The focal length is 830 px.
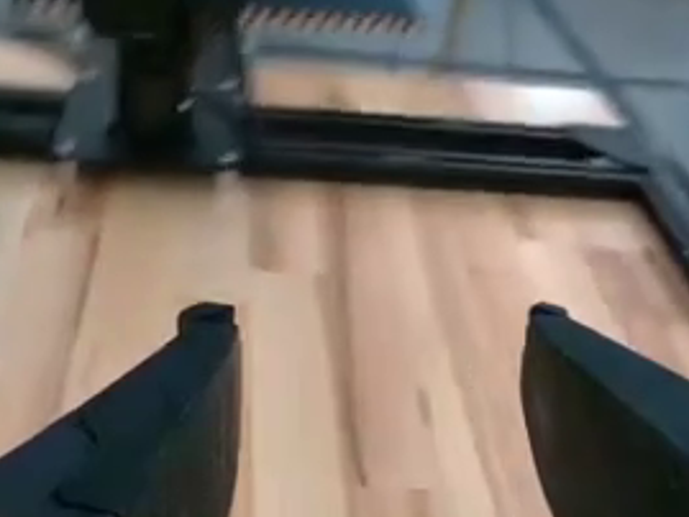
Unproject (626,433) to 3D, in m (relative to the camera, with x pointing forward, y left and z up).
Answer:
(0.081, -0.027, -0.017)

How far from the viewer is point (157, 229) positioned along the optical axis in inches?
20.91

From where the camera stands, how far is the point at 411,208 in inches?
23.34

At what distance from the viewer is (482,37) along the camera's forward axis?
3.13 metres

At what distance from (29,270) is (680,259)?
0.43m

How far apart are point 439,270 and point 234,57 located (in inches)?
8.32

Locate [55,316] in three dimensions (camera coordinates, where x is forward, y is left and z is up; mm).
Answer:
(457, 160, -32)

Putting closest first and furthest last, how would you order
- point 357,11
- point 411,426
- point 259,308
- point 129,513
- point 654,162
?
point 129,513 → point 411,426 → point 259,308 → point 654,162 → point 357,11

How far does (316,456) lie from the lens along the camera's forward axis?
0.41 meters

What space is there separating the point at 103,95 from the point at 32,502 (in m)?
0.57

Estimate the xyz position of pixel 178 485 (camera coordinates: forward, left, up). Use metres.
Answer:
(0.073, 0.015, -0.020)

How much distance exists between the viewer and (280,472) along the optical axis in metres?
0.40

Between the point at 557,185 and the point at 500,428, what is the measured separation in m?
0.25

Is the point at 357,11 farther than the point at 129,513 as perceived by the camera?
Yes

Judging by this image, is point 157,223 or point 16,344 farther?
point 157,223

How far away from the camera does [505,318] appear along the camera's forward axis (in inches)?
20.33

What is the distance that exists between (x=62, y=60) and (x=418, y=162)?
0.32 m

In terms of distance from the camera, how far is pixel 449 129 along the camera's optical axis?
25.89 inches

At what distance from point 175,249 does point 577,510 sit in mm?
446

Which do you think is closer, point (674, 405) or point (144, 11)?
point (674, 405)

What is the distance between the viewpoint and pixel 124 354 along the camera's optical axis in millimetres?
445

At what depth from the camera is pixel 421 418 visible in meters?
0.44

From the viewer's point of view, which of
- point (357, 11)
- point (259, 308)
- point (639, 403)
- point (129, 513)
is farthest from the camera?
point (357, 11)
